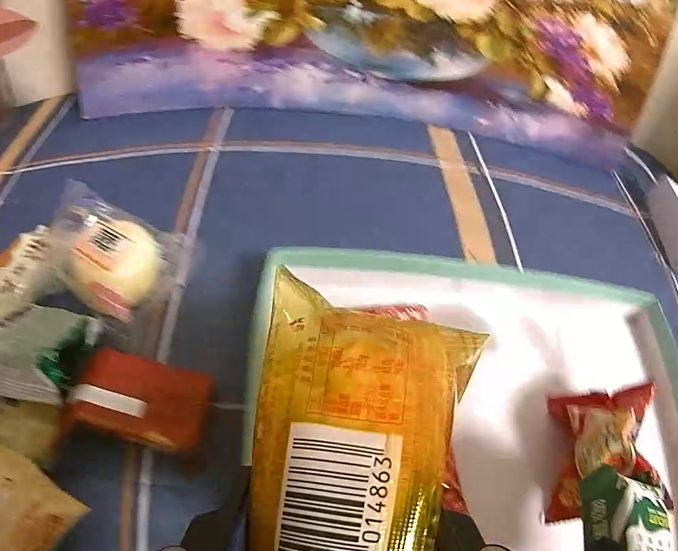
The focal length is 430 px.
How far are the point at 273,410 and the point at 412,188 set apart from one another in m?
0.270

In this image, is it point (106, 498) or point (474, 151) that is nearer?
point (106, 498)

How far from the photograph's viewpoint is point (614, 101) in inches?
14.08

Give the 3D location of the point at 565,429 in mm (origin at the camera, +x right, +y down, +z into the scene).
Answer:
(136, 85, 214)

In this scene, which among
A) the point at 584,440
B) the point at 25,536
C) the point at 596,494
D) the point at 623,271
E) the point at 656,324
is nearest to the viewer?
the point at 25,536

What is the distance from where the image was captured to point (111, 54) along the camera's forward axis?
323 mm

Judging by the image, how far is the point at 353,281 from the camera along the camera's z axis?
0.249 m

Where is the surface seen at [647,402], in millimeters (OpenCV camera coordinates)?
(172, 59, 181)

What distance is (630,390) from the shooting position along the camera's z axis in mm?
188

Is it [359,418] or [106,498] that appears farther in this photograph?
[106,498]

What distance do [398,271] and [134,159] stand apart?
0.788 feet

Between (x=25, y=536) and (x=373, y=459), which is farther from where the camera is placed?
(x=25, y=536)

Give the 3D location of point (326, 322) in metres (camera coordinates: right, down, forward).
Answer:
(-0.003, 0.011, 0.098)

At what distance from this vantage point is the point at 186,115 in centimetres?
36.7

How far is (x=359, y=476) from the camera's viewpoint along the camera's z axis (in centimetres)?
8.0

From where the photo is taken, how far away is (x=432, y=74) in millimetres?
361

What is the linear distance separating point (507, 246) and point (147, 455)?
0.278 m

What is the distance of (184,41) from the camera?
0.327 metres

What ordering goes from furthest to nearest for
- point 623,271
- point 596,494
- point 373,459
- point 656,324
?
point 623,271 > point 656,324 > point 596,494 > point 373,459

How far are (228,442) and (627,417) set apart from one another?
204mm

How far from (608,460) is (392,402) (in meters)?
0.154

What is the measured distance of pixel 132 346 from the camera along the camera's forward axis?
0.218 metres

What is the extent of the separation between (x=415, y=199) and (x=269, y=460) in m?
0.267
